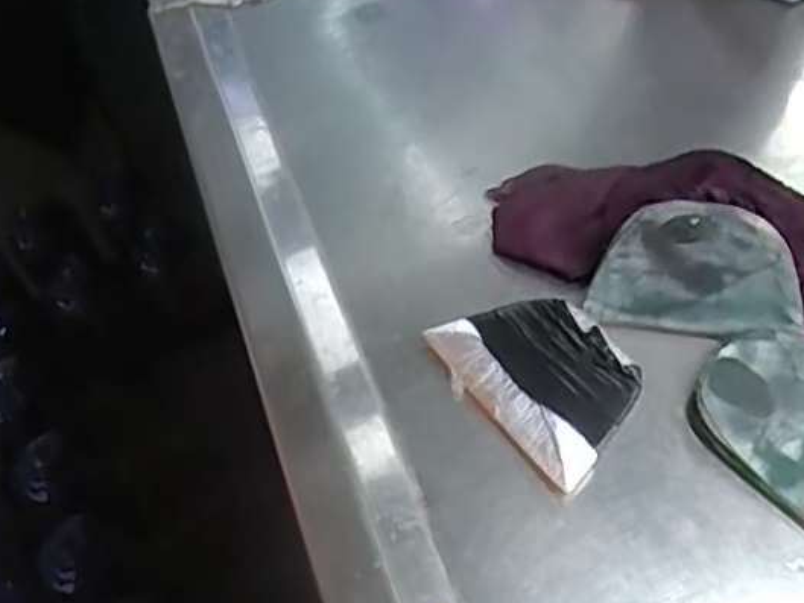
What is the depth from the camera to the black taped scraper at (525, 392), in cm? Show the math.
Edges: (426, 330), (584, 481)
Real span parallel to the image plane ≈ 8.7 cm
Span in the image = √((584 − 426)² + (481 − 330)²) = 219 px
Focal length ≈ 890 px
Depth = focal length × real span ÷ span in the image = 890 × 8.7 ÷ 219 = 35.4 cm
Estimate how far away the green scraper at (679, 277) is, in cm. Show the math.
Edges: (587, 288), (803, 312)
Real span parallel to the image plane ≈ 9.0 cm
Span in the image = √((803 − 587)² + (312 − 288)²) = 217 px
Depth = focal length × real span ÷ span in the image = 890 × 9.0 ÷ 217 = 36.9 cm
